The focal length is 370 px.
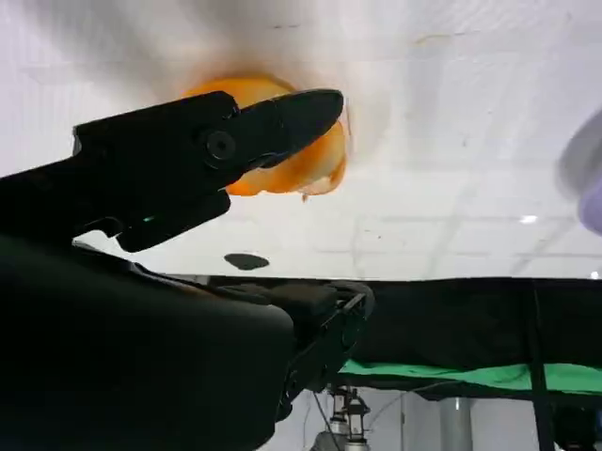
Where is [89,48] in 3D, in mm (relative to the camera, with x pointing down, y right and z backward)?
(-87, -101, -175)

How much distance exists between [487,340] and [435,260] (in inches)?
16.55

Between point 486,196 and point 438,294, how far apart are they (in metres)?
0.512

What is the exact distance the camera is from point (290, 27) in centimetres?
15.9

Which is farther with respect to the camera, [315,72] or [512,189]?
[512,189]

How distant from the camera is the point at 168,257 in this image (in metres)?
0.512

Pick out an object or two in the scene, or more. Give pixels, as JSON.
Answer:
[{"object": "bread", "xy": [301, 163]}]

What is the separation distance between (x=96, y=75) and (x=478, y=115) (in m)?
0.203

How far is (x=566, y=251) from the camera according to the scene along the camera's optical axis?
0.360m

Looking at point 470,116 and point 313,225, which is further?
point 313,225

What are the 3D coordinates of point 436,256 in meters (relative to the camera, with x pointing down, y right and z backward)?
(0.031, 0.151, -0.410)

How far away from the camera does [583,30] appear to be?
0.147 m

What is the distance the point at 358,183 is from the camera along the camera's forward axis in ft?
0.912

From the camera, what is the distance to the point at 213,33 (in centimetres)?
16.4

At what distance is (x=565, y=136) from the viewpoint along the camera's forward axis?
206mm

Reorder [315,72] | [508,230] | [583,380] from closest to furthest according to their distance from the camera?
[315,72] → [508,230] → [583,380]

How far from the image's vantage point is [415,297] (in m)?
0.752

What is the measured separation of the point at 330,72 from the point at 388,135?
0.197ft
